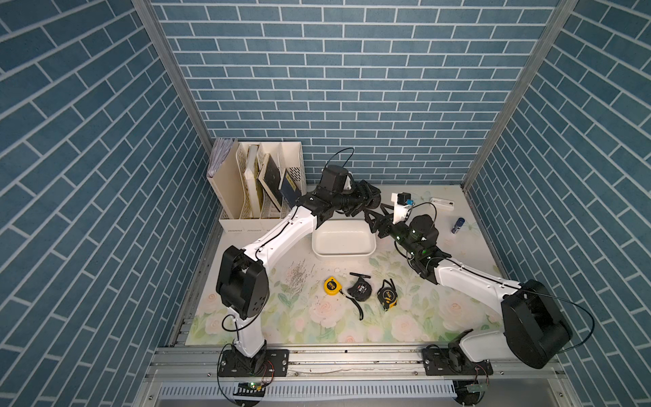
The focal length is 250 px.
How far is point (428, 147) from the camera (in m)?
1.112
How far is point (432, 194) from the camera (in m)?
1.226
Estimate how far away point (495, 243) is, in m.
1.072
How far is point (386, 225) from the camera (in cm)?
71.5
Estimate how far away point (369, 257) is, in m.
0.974
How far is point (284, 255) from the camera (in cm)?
55.1
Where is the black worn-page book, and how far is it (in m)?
(269, 178), 1.004 m
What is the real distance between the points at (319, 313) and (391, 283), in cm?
28.1
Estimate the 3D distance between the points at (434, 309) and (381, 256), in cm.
25.6
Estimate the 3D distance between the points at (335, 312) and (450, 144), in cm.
84.4
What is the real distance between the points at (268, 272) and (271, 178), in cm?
59.6
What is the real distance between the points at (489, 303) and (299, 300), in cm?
59.7
